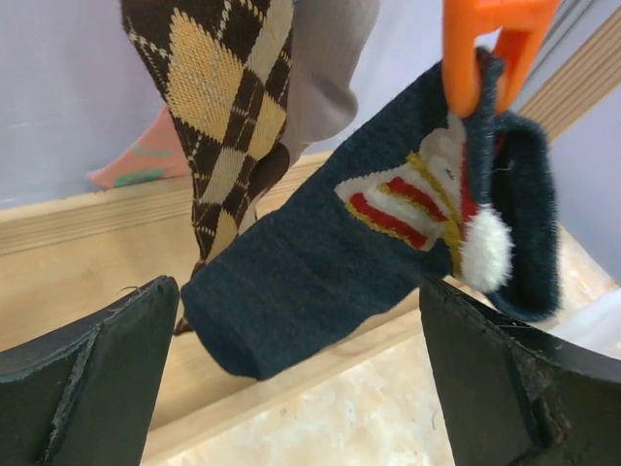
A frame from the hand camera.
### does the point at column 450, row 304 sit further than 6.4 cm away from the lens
yes

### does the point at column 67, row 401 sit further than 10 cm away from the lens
no

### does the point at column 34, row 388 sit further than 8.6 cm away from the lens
no

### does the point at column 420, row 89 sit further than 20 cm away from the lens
no

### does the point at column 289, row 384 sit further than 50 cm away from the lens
no

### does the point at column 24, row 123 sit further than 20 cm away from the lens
yes

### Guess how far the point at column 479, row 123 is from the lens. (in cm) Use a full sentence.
From where the picture was taken, the point at column 479, row 123 is about 9.6 cm away.

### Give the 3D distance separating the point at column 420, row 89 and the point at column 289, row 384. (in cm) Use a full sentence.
The straight-line distance between the point at column 420, row 89 and the point at column 289, row 384 is 28.8 cm.

